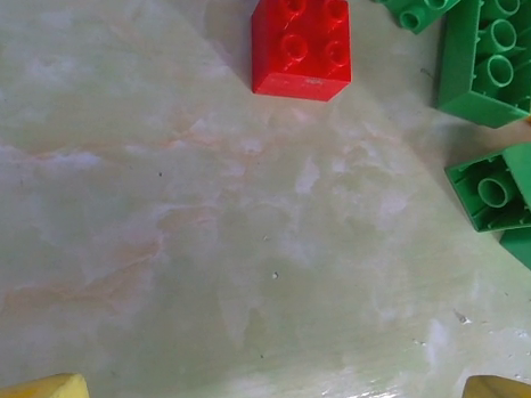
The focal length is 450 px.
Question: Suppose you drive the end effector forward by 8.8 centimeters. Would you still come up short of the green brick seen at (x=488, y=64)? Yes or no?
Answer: Yes.

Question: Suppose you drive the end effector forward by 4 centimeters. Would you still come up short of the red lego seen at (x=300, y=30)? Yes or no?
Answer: Yes.

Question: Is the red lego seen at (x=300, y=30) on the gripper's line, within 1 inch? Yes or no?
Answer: No.

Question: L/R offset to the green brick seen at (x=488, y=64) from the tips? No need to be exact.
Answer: For the green brick seen at (x=488, y=64): 3 inches to the right.

